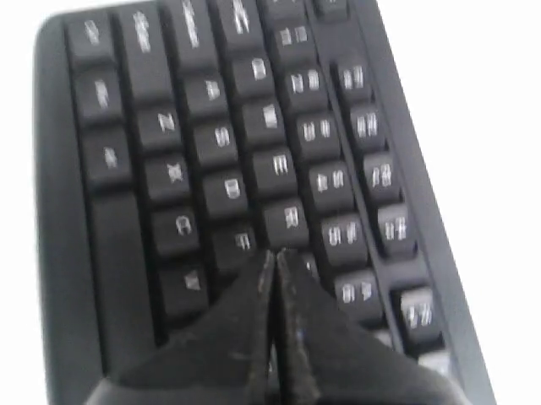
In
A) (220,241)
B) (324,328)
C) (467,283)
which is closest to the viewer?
(324,328)

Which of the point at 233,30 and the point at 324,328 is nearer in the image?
the point at 324,328

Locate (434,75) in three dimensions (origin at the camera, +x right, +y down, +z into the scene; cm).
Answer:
(7.2, -4.8, 18.4)

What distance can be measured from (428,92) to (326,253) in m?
0.091

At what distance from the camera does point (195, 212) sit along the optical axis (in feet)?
0.468

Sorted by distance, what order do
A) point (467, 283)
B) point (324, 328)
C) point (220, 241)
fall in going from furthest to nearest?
point (467, 283) → point (220, 241) → point (324, 328)

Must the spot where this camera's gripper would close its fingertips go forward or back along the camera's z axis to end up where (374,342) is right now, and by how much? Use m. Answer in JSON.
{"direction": "back", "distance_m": 0.051}

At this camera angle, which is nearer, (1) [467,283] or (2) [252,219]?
(2) [252,219]

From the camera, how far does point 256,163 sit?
147mm

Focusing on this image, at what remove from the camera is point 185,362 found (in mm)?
60

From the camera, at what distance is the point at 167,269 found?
0.450 ft

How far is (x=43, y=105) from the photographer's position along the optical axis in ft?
0.504

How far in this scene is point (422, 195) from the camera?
0.150 meters

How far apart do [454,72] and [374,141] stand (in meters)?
0.065

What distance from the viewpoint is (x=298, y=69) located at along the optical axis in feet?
0.512

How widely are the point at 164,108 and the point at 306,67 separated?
5.5 cm

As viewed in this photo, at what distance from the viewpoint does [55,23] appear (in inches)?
6.33

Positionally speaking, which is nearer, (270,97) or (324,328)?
(324,328)

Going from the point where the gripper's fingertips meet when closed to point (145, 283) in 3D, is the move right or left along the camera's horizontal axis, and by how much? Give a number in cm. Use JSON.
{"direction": "left", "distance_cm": 4.2}

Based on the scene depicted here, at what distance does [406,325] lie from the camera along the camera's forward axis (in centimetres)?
13.6

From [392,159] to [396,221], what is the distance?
0.90 inches

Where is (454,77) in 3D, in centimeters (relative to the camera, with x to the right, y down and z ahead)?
(8.1, -4.8, 18.5)

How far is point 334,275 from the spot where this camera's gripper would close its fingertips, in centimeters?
2.9

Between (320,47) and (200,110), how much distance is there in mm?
52

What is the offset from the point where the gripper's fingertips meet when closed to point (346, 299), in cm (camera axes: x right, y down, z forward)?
(2.4, 0.4, 1.7)

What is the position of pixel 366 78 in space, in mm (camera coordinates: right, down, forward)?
(36, -40, 157)

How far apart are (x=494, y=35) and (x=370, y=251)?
0.123 m
